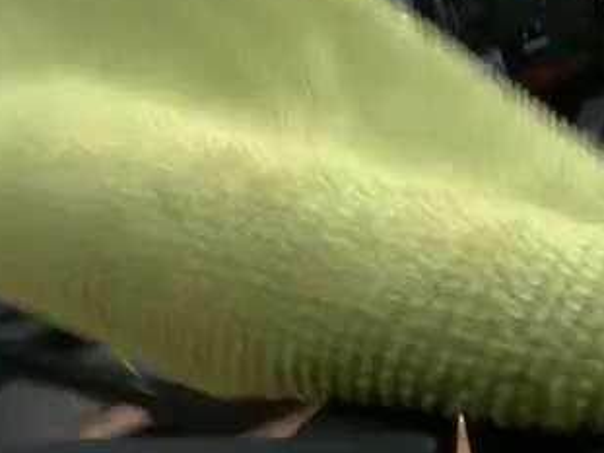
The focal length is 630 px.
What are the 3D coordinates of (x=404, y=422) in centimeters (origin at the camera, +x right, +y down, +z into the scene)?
(1.0, 1.9, 6.0)

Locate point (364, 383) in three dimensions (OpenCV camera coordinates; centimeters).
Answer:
(0.7, 1.6, 6.4)

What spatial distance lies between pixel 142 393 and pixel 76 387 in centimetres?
4.5

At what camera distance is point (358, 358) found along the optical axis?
6.4 cm

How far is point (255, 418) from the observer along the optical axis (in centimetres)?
51.6

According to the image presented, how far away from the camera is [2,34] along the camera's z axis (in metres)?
0.104

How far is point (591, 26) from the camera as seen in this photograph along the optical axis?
8.717 ft

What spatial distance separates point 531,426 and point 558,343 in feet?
0.033

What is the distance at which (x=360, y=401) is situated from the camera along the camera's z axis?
65 millimetres

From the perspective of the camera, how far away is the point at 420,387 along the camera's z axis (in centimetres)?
6.2

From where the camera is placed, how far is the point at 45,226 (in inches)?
3.27

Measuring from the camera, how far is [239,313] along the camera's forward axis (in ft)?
0.232

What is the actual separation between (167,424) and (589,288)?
0.498 metres

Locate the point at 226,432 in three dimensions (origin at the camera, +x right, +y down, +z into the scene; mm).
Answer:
(-57, 162, 516)

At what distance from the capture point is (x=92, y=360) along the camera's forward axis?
0.492m
